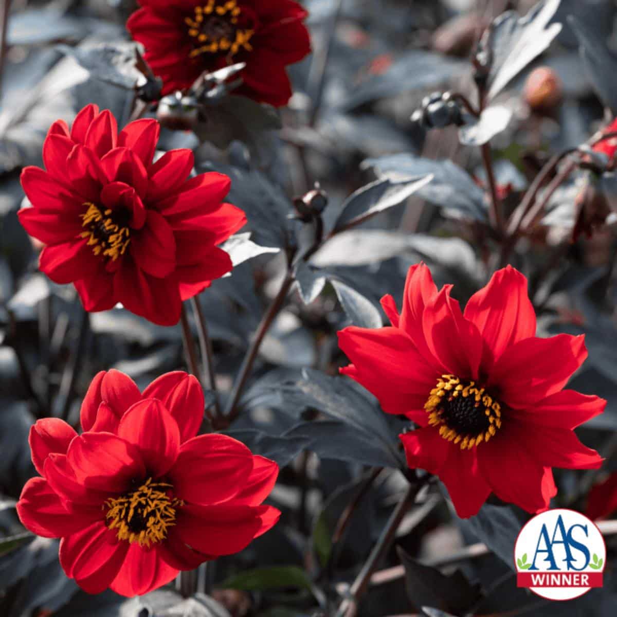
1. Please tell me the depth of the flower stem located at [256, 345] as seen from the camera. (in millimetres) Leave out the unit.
412
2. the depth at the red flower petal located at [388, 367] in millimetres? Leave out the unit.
347
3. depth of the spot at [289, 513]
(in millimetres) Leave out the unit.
535
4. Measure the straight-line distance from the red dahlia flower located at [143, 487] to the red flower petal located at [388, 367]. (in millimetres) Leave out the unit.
77
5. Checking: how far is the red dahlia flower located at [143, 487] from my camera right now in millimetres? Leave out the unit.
342
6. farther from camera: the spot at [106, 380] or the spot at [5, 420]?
spot at [5, 420]
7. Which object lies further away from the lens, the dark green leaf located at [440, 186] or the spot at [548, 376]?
dark green leaf located at [440, 186]
